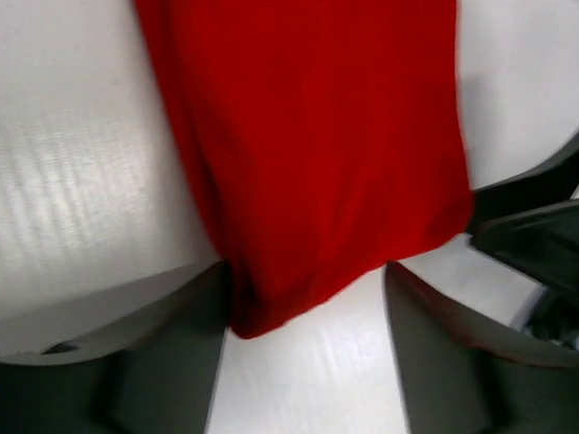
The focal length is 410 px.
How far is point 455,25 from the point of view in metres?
0.236

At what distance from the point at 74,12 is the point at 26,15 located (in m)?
0.012

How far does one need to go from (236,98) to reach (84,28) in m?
0.049

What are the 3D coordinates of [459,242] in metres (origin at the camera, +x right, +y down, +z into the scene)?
(0.115, 0.017, 0.279)

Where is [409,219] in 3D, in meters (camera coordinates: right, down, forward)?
(0.063, 0.001, 0.219)

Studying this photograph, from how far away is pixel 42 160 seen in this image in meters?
0.117

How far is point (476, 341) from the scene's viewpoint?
0.076m

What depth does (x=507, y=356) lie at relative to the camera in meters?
0.065

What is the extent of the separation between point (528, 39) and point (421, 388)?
0.392 meters

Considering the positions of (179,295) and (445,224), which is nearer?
(179,295)

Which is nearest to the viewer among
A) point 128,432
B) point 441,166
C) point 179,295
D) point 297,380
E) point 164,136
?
point 128,432

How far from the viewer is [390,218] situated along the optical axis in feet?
0.682

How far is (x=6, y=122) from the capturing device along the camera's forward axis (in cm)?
11.1

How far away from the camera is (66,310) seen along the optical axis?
121mm

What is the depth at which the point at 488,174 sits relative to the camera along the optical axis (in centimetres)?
31.5

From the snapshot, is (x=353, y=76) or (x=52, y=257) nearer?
(x=52, y=257)

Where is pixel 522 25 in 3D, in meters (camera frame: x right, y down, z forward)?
(0.209, -0.172, 0.363)

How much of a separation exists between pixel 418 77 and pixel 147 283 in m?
0.172

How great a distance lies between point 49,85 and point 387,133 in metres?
0.147

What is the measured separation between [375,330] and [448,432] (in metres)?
0.138

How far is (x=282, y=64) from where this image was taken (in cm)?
15.9

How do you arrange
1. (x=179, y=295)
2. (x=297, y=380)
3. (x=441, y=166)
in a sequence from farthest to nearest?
(x=441, y=166)
(x=297, y=380)
(x=179, y=295)
